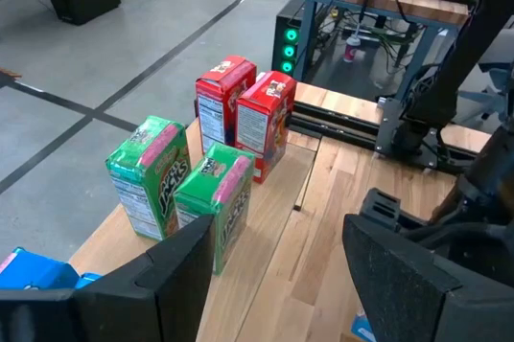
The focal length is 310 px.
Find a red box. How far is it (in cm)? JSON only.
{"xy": [228, 79], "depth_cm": 35.4}
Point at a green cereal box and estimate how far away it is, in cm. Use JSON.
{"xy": [148, 164], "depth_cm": 26.7}
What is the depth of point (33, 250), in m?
1.383
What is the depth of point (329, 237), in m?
0.537
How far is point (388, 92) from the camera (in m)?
2.140
